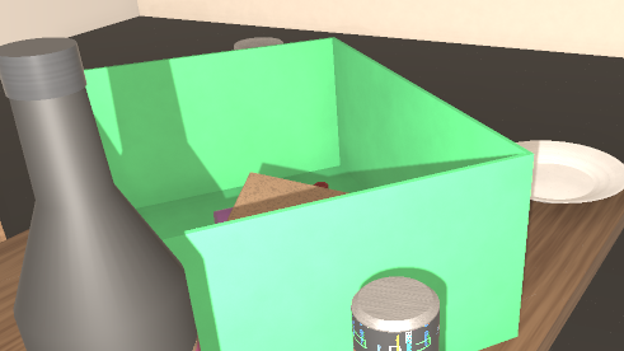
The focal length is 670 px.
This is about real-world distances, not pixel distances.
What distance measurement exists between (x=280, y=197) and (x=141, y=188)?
0.268m

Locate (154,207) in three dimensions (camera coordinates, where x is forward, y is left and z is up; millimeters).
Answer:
(812, 182, -39)

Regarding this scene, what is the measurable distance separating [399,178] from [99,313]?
1.489 ft

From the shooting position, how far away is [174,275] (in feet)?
1.064

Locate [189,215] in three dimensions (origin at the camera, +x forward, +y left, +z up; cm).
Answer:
(78.8, 13.8, -4.7)

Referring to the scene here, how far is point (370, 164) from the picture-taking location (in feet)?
2.562

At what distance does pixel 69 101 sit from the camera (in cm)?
28.2

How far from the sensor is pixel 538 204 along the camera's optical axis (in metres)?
0.755

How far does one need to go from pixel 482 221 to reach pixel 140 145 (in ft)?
1.462

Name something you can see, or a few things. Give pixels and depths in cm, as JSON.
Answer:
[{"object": "plate", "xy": [573, 173], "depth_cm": 81.2}, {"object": "bottle", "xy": [108, 321], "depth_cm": 29.8}]

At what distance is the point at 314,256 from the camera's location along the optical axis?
0.442 metres

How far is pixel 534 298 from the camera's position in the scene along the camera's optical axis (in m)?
0.592

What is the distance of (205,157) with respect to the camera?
0.819 metres

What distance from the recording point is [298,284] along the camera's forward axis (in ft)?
1.465
